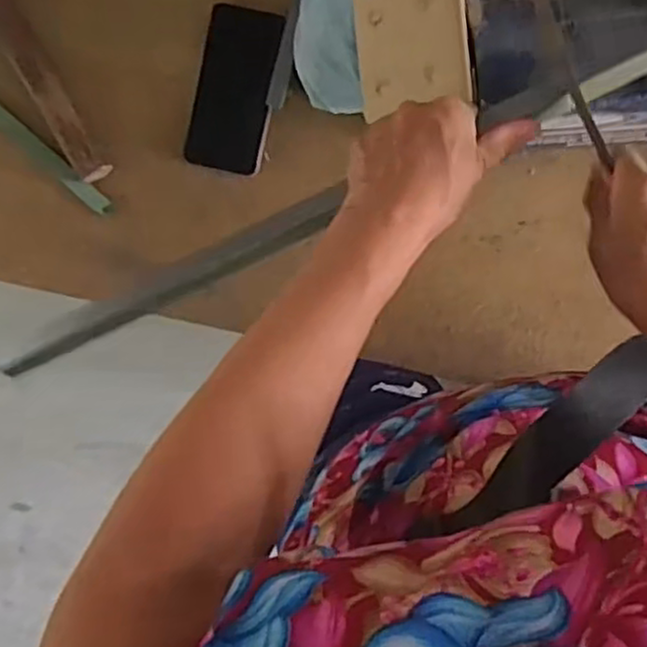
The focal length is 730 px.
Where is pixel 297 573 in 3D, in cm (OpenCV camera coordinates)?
(-0.7, 8.5, 26.1)

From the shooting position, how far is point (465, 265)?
69.2 centimetres

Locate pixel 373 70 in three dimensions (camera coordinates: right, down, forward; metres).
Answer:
(0.038, -0.182, 0.510)

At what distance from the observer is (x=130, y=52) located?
72.4cm

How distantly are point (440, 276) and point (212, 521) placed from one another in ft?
1.37

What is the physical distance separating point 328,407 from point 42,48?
0.53 metres

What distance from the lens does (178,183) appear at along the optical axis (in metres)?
0.72

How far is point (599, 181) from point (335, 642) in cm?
31.2

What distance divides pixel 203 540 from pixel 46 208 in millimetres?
505

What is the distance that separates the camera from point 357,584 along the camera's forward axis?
0.25m

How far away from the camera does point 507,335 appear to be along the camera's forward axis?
69.1 cm

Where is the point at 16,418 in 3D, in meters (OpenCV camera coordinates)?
(-0.517, 0.158, 1.357)

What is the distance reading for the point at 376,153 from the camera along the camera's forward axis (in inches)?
16.70

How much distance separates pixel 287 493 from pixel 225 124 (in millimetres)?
447

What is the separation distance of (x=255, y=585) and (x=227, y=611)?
0.039 feet

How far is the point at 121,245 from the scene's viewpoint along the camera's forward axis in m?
0.74

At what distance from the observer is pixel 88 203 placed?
73.4 centimetres

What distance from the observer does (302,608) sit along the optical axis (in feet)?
0.80
